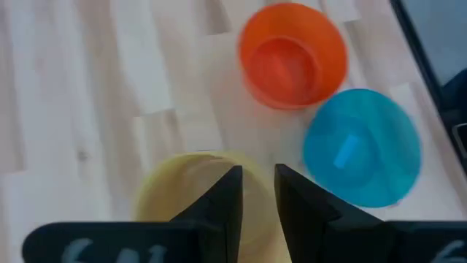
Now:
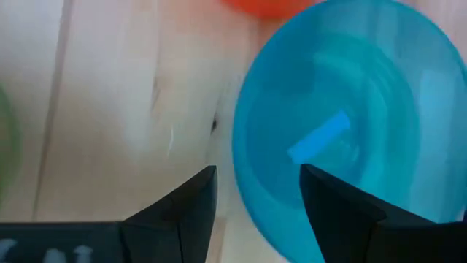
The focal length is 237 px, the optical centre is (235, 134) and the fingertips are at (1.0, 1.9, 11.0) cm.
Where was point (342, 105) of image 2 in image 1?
[355, 132]
